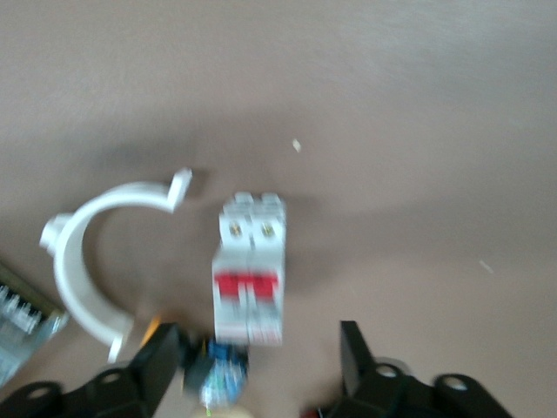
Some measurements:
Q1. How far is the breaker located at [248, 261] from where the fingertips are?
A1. The breaker located at [248, 261] is 3.5 cm away.

